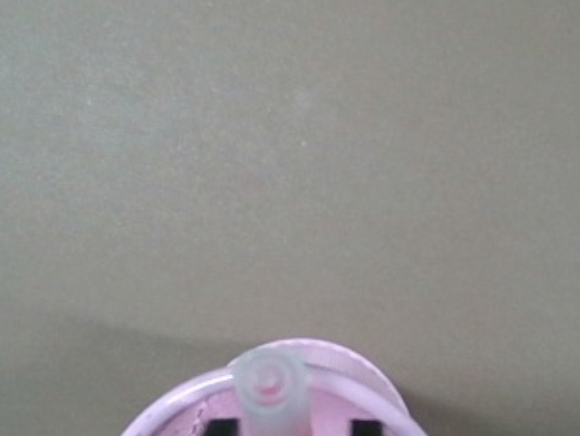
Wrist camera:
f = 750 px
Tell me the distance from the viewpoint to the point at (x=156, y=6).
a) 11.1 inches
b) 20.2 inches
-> a
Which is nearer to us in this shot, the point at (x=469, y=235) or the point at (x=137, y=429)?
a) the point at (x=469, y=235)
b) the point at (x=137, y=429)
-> b
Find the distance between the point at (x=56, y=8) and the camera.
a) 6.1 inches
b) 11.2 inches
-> b
